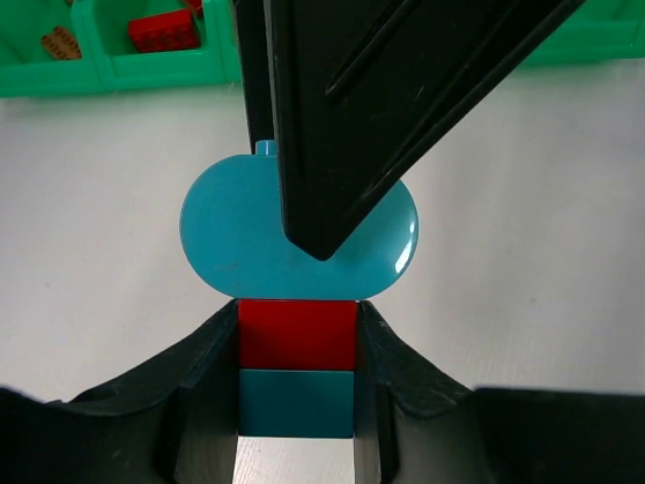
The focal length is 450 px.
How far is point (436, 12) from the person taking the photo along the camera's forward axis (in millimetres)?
86

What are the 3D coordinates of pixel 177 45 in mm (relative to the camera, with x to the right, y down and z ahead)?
(-145, -196, 453)

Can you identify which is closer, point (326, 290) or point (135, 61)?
point (326, 290)

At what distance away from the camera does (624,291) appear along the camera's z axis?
33.7 cm

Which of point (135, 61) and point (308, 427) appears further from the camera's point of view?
point (135, 61)

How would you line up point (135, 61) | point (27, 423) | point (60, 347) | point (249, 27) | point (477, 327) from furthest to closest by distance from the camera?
point (135, 61), point (60, 347), point (477, 327), point (249, 27), point (27, 423)

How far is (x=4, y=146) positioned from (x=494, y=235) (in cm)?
47.6

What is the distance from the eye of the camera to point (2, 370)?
359mm

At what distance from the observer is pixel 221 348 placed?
4.08 inches

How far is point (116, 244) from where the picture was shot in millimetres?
393

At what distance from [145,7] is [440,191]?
14.53 inches

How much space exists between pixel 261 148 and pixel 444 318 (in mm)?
260

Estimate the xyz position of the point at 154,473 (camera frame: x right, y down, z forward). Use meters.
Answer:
(-0.024, 0.033, 0.063)

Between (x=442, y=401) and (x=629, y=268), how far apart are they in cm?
34.6

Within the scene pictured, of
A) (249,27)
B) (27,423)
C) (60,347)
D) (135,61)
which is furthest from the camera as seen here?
(135,61)

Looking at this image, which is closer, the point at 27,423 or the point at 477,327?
the point at 27,423

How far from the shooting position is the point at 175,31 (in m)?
0.44

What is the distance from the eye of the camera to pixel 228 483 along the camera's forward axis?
117mm

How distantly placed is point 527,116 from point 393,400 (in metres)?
0.40

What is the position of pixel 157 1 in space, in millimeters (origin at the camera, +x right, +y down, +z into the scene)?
(-177, -259, 488)

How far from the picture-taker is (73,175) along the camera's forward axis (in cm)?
42.6

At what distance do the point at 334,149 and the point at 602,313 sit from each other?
1.054 feet

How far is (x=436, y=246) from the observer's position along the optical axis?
36.4 cm
